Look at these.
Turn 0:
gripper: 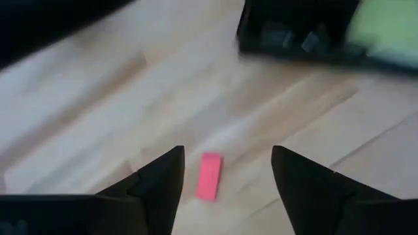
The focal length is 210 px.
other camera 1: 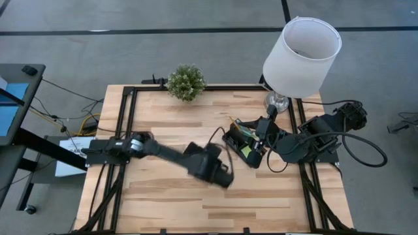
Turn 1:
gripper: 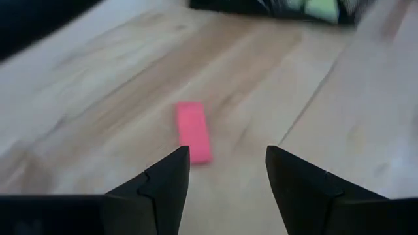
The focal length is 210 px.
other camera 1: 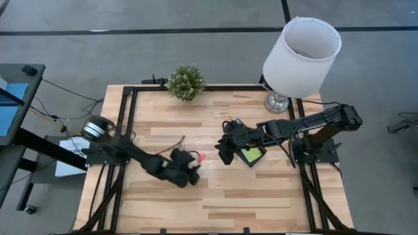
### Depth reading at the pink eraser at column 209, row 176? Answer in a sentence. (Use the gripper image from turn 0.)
The z-distance from the camera to the pink eraser at column 209, row 176 is 8.7 inches.

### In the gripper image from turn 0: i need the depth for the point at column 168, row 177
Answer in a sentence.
The point at column 168, row 177 sits 3.1 inches from the camera.

